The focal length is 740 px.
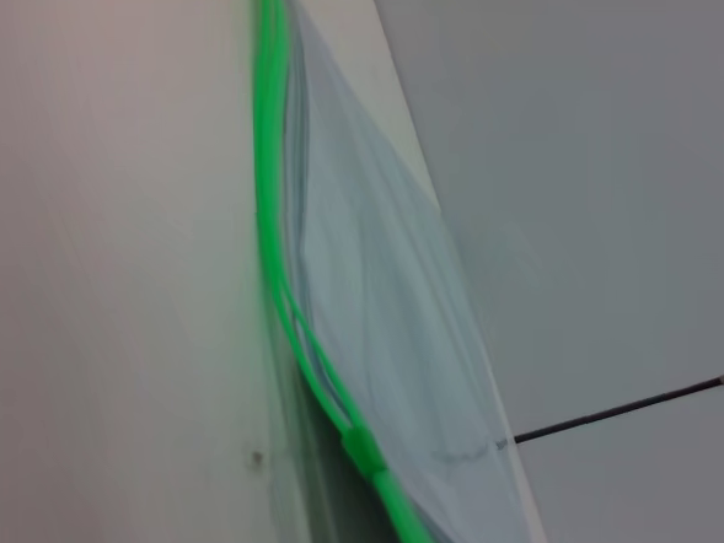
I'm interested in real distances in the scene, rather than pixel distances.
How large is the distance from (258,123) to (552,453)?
13.07 inches

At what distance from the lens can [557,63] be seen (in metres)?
0.505

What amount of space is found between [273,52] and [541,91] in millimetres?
245

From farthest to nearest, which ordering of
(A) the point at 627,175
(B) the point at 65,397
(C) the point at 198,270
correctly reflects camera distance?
(A) the point at 627,175, (C) the point at 198,270, (B) the point at 65,397

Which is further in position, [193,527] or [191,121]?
[191,121]

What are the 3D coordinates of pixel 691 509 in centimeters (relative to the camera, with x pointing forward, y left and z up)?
(46.2, -20.2, -14.6)

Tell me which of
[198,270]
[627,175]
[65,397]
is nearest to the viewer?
[65,397]

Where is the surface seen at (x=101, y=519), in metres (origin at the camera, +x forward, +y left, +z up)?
(0.153, 0.053, -0.051)

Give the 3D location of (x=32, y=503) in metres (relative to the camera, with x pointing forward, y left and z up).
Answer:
(0.141, 0.062, -0.043)

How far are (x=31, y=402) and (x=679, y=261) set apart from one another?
0.405 metres

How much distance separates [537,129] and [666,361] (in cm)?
17.3

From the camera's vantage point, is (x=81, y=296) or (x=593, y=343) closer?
(x=81, y=296)

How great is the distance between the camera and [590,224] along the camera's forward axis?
0.488 meters

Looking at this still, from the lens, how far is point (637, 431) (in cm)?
47.9

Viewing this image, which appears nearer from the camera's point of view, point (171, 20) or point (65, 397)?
point (65, 397)

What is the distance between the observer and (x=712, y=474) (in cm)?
45.4

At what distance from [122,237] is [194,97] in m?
0.081

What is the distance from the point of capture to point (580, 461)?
50.0 centimetres

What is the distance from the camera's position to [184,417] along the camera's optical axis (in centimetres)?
18.8

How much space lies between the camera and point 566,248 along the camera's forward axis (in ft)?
1.629

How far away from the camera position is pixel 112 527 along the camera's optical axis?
155mm

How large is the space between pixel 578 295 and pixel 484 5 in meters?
0.216

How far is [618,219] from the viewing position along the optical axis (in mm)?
479
